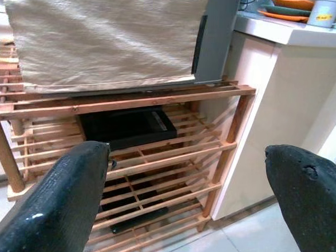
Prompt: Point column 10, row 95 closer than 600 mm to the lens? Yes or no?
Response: yes

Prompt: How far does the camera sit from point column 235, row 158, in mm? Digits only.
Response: 799

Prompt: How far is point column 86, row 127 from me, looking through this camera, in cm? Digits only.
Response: 64

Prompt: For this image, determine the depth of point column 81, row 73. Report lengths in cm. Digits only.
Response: 43

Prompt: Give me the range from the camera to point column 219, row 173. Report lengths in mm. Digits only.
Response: 827

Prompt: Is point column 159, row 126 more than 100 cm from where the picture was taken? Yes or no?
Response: no

